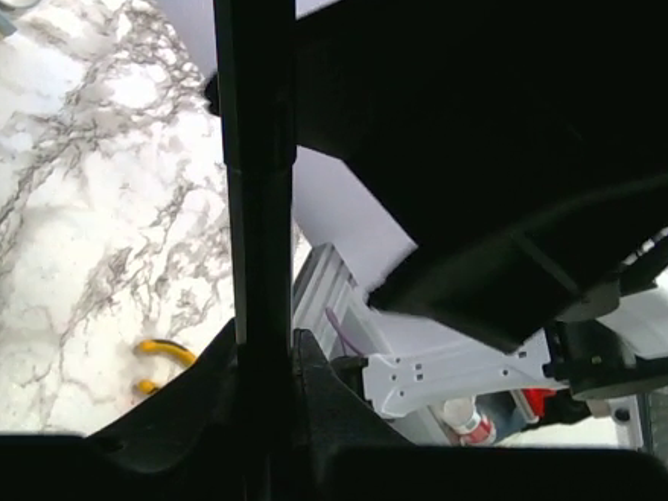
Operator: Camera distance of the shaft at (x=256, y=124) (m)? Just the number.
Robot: 0.077
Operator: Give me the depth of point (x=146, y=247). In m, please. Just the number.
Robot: 0.617
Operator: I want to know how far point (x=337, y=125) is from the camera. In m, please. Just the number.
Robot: 0.141
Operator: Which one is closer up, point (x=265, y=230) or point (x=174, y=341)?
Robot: point (x=265, y=230)
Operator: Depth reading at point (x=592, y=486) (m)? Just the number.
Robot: 0.033
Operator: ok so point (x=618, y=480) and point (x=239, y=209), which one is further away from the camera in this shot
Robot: point (x=239, y=209)
